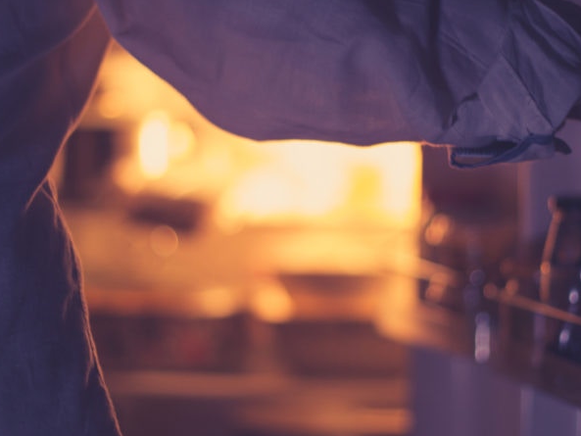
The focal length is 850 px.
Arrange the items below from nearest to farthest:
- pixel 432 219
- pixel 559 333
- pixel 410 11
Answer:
pixel 410 11, pixel 559 333, pixel 432 219

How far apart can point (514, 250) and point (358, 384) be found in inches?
54.0

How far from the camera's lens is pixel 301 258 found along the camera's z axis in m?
2.63

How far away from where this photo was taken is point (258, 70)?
56 centimetres

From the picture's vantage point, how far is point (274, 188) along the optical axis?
2.71 meters

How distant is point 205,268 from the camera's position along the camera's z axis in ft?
9.05

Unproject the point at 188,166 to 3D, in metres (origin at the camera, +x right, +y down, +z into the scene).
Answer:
(-0.33, -0.17, 2.76)

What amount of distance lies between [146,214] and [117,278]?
10.0 inches

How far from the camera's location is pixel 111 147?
2.76 m

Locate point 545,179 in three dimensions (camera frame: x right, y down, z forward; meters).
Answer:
(0.32, -0.05, 1.05)

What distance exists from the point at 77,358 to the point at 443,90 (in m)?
0.31

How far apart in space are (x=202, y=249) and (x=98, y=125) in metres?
0.51

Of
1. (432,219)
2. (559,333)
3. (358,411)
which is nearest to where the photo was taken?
(559,333)

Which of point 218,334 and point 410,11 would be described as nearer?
point 410,11

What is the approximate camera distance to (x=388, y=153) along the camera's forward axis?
2.68 meters

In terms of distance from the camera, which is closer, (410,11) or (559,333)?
(410,11)

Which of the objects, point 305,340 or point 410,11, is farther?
point 305,340

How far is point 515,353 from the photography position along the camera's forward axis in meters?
0.89

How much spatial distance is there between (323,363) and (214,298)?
1.26 ft

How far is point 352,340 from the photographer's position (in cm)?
241

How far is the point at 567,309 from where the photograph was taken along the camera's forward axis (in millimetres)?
824

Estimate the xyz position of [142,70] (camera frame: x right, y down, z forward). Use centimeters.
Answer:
(-46, -46, 266)

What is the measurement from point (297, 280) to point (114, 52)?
0.94 meters
